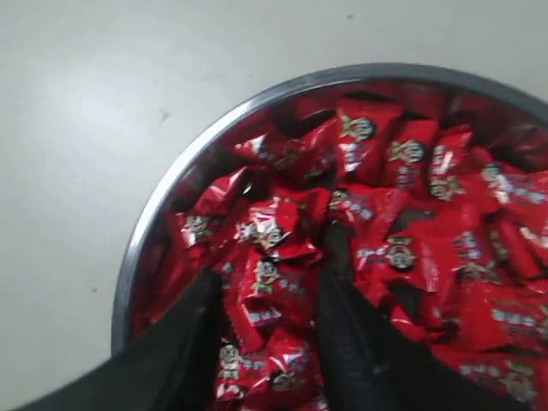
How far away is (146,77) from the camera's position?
26.4 centimetres

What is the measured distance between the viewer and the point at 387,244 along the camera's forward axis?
0.190m

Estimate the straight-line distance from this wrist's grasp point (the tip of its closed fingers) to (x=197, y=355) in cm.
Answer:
3.8

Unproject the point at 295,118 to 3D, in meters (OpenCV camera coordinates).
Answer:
(0.011, -0.034, 0.208)

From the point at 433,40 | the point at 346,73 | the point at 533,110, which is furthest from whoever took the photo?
the point at 433,40

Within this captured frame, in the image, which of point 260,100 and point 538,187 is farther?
point 260,100

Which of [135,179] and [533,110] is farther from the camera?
[135,179]

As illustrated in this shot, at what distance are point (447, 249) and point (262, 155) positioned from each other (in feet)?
0.295

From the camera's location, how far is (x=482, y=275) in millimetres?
168

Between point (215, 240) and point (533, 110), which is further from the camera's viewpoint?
point (215, 240)

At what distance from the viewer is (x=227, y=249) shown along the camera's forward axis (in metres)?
0.202

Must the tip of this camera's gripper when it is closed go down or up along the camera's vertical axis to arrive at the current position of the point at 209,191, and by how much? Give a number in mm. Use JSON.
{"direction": "up", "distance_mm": 30}

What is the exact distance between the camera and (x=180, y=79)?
10.13 inches

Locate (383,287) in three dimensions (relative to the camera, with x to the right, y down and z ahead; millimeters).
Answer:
(49, 45, 189)

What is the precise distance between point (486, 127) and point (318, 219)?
85 mm

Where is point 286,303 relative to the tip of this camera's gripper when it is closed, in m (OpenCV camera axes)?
(0.007, 0.019, 0.066)

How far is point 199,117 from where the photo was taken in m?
0.248

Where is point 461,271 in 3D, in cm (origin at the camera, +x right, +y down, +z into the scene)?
(7.5, 3.4, 16.9)

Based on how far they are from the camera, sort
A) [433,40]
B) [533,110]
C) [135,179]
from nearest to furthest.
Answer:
1. [533,110]
2. [433,40]
3. [135,179]

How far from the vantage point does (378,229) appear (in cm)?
19.2

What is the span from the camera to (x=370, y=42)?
0.231 m

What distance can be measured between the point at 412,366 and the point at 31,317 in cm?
25.1

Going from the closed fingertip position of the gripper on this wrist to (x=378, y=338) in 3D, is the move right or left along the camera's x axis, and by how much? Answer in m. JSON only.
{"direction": "right", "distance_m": 0.021}

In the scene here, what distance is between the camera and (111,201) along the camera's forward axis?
25.3cm

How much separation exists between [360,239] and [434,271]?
0.034 m

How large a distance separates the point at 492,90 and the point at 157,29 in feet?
0.650

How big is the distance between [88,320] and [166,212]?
0.091 metres
